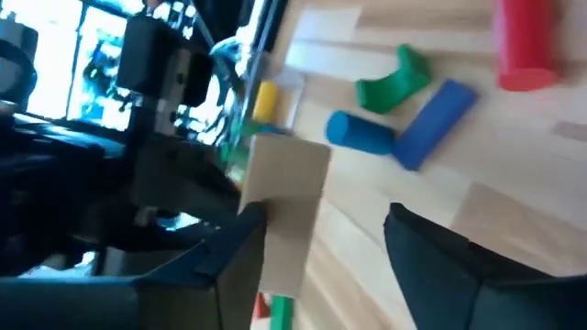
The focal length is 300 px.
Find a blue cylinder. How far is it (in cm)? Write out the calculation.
Position in the image: (355, 133)
Edges: (356, 148), (364, 119)
Size in pixels = sqrt((364 - 356)^2 + (148 - 119)^2) = 30 px
Actual size: about 2.6 cm
Distance = focal length * actual size / size in pixels = 300 * 2.6 / 30 = 26.0 cm
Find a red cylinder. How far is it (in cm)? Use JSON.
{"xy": [525, 16], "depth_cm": 17.4}
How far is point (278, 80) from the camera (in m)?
0.495
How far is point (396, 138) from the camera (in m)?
0.274
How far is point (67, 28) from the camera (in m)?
2.444
